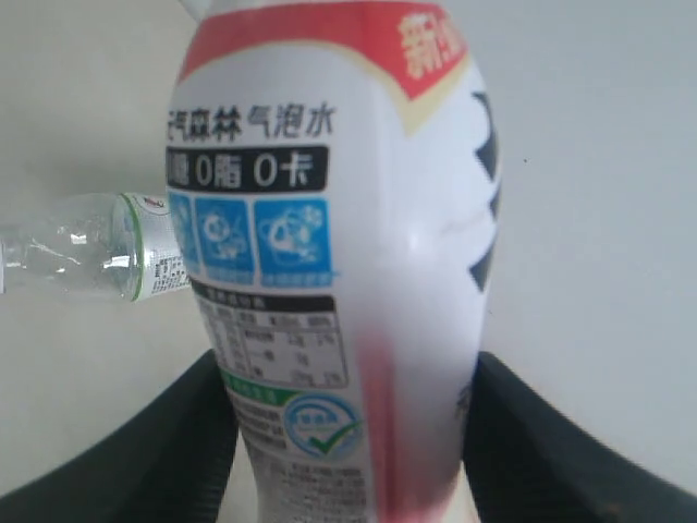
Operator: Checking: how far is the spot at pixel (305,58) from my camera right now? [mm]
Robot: About 70 mm.
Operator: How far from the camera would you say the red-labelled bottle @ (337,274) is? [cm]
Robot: About 7.3 cm.
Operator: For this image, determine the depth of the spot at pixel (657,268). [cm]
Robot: About 39.0 cm.
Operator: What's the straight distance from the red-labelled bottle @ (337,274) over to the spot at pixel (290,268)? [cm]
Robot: About 0.6 cm.
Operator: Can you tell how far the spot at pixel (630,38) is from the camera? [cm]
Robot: About 32.3 cm.
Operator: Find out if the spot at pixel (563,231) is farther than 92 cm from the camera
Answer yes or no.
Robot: No.
